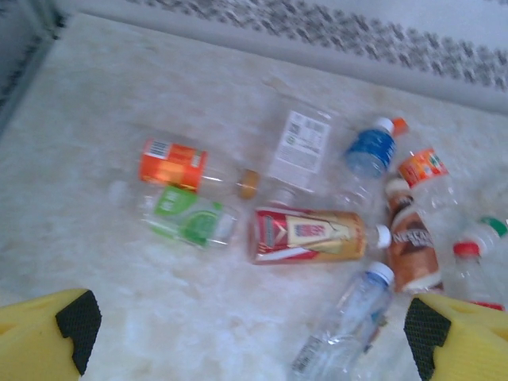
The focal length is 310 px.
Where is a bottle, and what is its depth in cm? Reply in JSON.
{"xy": [329, 355], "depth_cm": 38.3}
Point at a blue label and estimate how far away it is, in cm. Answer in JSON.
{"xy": [376, 143], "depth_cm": 43.9}
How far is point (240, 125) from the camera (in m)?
0.492
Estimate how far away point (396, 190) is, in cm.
45.1
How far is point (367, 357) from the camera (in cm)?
38.9
